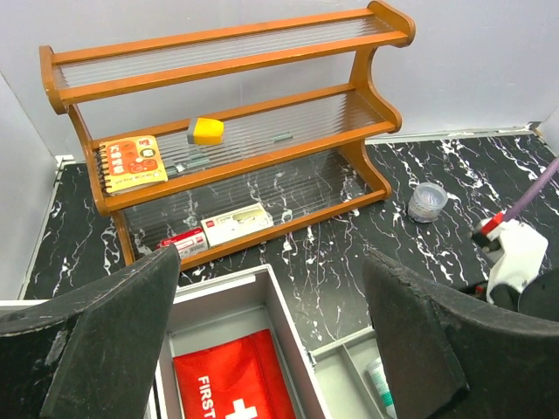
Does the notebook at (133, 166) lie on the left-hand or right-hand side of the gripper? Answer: left
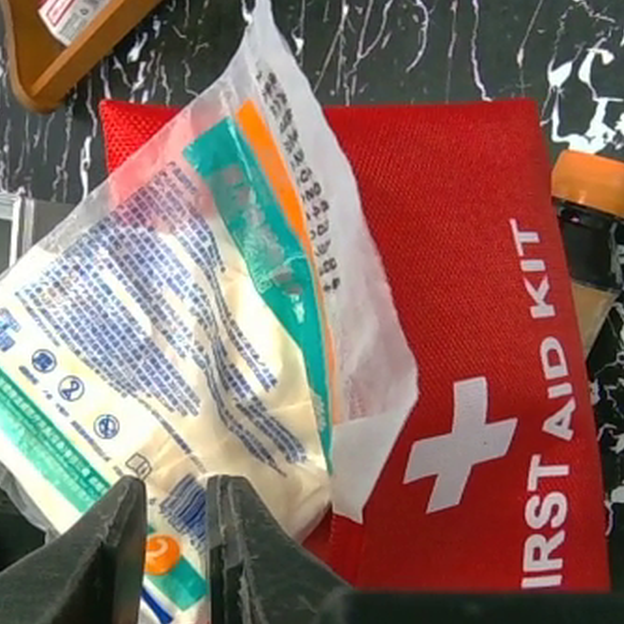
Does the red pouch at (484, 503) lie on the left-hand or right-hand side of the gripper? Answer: right
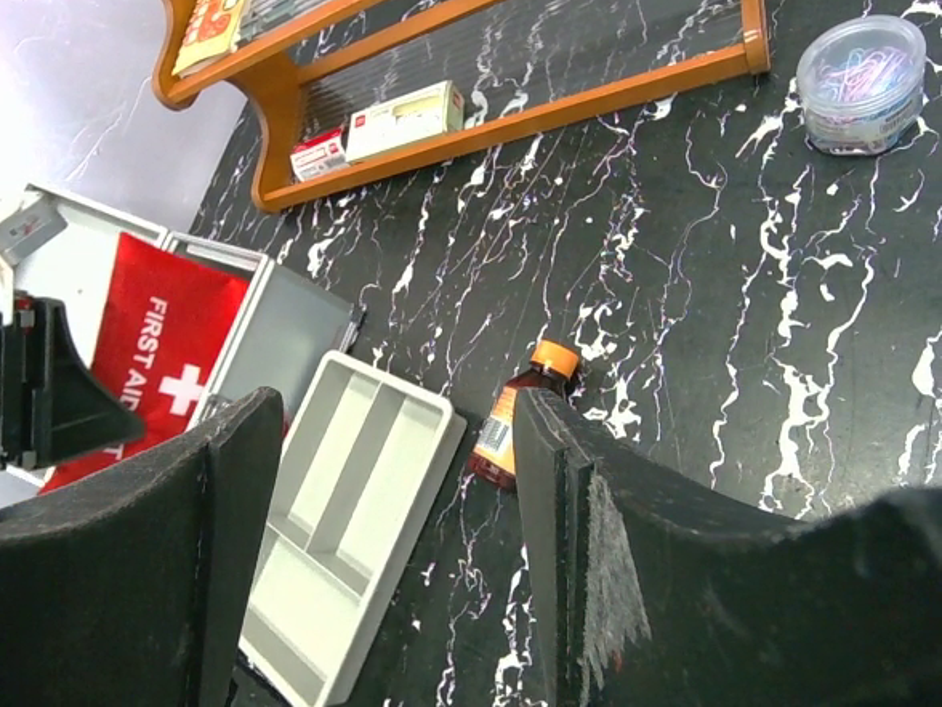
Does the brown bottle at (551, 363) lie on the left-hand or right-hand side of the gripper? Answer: right
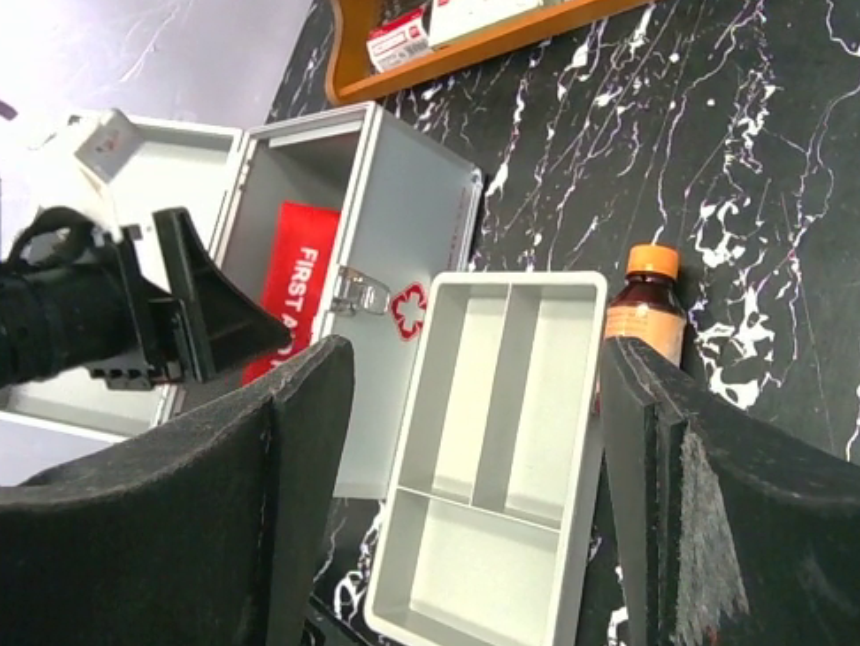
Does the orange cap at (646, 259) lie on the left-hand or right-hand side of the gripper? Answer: right
